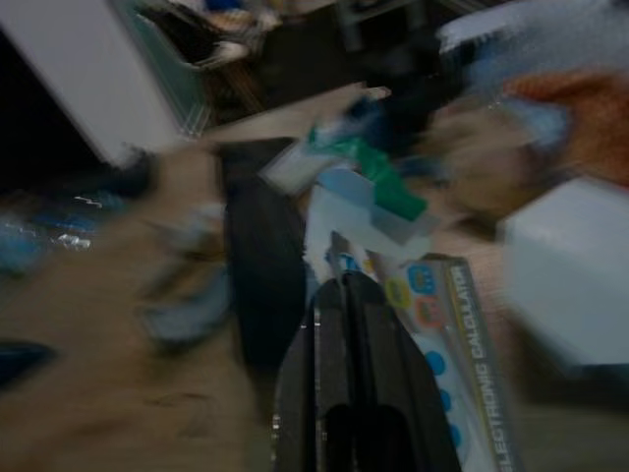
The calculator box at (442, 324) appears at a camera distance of 148 mm.
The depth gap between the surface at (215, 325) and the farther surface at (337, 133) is 101 mm.
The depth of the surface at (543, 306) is 170 mm.
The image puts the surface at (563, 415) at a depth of 186 mm.
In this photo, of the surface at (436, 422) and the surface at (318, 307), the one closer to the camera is the surface at (436, 422).
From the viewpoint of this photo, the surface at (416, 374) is 72 mm away.
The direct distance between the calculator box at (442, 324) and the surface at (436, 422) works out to 88 mm.
